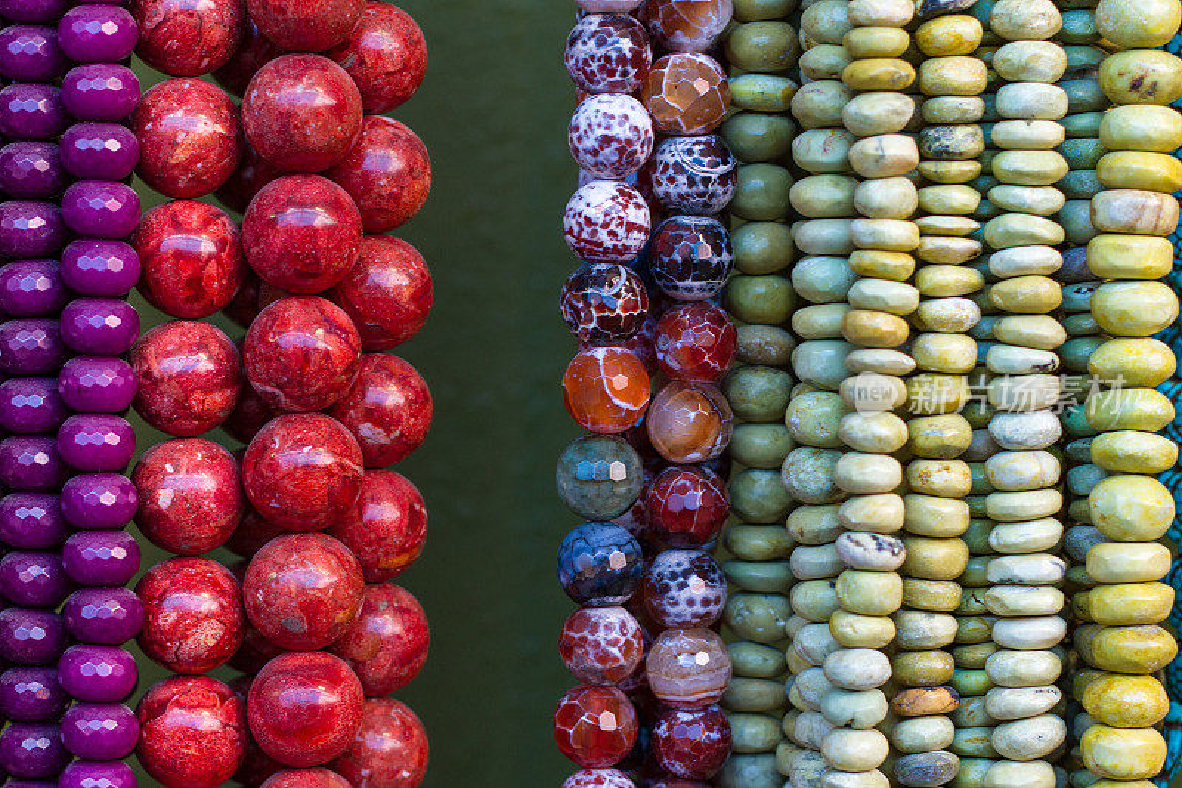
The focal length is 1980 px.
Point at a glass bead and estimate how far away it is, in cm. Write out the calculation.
Position in the image: (605, 303)
Opposite edges: (559, 302), (647, 305)
Span in the image = √((647 − 559)² + (305 − 302)²) = 88 px
Physical span ≈ 1.1 cm
Distance from the camera = focal length × physical span / span in the image = 1980 × 1.1 / 88 = 24.8 cm
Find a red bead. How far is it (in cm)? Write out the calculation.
Position in the image: (186, 138)
Opposite edges: (180, 80), (192, 195)
Span in the image = √((192 − 180)² + (195 − 80)²) = 116 px
Physical span ≈ 1.4 cm
Distance from the camera = focal length × physical span / span in the image = 1980 × 1.4 / 116 = 23.9 cm
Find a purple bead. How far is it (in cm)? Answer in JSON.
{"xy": [99, 325], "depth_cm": 23.2}
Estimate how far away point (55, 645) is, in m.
0.23
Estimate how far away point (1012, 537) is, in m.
0.24
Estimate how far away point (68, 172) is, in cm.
23.6
